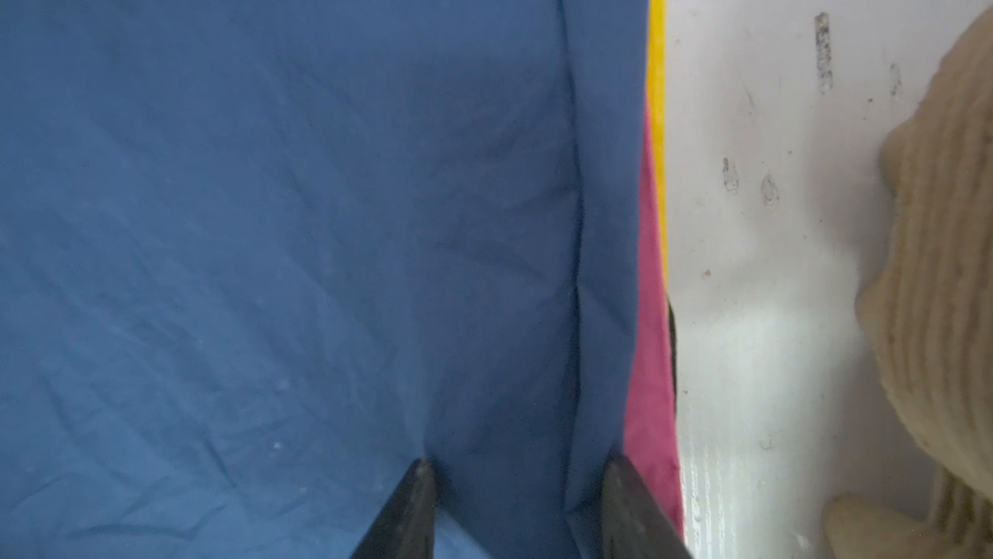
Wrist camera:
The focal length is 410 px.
With 5 cm more along my pointing direction, would I still be short of the navy napkin located at x=192, y=182?
=> No.
Left/right offset of the navy napkin located at x=192, y=182 with respect to the end effector? Roughly is fine. Tell me briefly.
=> Close to 7 cm left.
Seen from my wrist camera, is the navy napkin located at x=192, y=182 above or below my line, and how far? Roughly is fine. Tell me briefly.
=> The navy napkin located at x=192, y=182 is 6 cm up.
